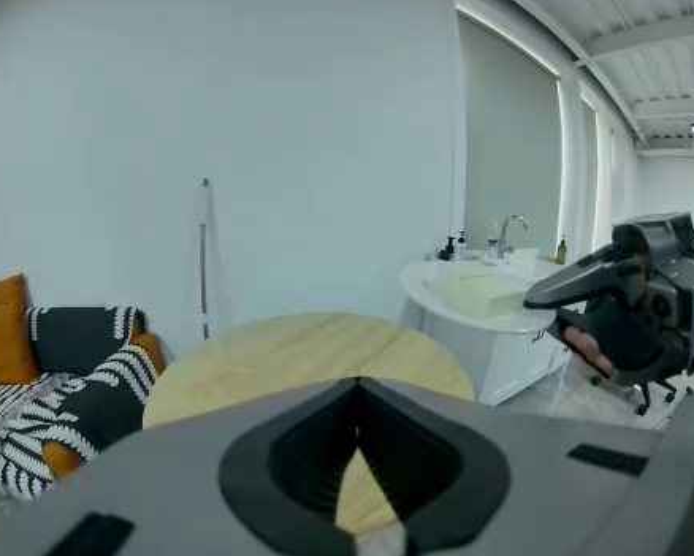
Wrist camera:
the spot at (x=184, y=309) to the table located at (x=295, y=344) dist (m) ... 0.65
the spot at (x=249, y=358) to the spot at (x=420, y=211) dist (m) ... 0.95
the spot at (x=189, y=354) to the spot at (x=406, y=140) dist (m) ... 1.13
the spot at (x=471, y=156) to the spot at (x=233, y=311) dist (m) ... 1.48
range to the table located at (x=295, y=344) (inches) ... 21
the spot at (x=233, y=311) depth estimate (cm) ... 94
